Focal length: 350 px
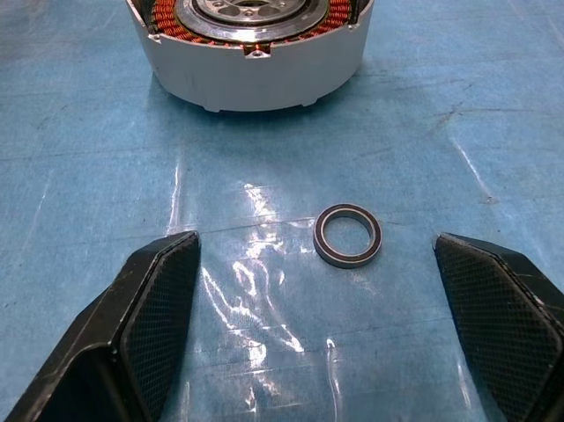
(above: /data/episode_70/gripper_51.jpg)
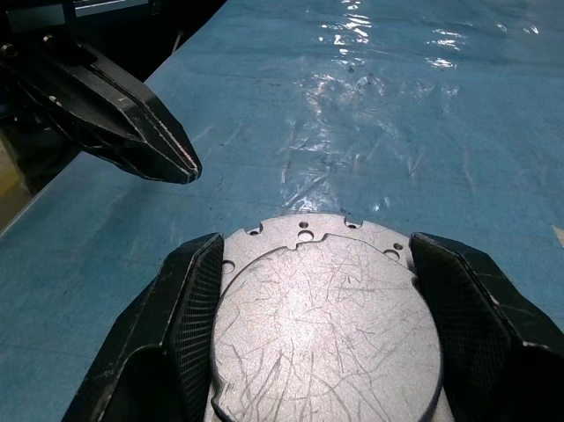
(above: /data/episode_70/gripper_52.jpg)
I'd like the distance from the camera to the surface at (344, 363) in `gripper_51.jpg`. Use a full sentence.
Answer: The distance between the lens and the surface at (344, 363) in `gripper_51.jpg` is 92 mm.
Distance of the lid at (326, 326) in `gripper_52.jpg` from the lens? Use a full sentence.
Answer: The camera sees the lid at (326, 326) in `gripper_52.jpg` at a depth of 79 mm.
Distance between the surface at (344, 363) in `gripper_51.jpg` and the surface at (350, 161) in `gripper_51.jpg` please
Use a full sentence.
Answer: In the real scene, the surface at (344, 363) in `gripper_51.jpg` and the surface at (350, 161) in `gripper_51.jpg` are separated by 70 mm, point to point.
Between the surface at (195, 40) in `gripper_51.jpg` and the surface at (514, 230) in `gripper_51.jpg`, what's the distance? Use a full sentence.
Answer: Measured in 3D, the distance from the surface at (195, 40) in `gripper_51.jpg` to the surface at (514, 230) in `gripper_51.jpg` is 127 mm.
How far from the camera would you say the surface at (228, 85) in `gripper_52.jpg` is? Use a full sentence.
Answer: The distance between the lens and the surface at (228, 85) in `gripper_52.jpg` is 281 mm.
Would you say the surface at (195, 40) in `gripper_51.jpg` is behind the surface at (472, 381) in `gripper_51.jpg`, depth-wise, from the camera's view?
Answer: yep
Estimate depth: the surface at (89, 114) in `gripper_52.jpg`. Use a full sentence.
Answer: Seen from the camera, the surface at (89, 114) in `gripper_52.jpg` lies at a depth of 112 mm.
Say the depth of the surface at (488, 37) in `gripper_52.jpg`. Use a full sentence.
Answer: In camera coordinates, the surface at (488, 37) in `gripper_52.jpg` has a depth of 366 mm.
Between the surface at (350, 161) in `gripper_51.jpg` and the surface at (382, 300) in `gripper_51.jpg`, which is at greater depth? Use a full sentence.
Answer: As for the surface at (350, 161) in `gripper_51.jpg` and the surface at (382, 300) in `gripper_51.jpg`, the farther away is the surface at (350, 161) in `gripper_51.jpg`.
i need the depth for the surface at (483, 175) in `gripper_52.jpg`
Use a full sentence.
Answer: The photo places the surface at (483, 175) in `gripper_52.jpg` at a depth of 200 mm.
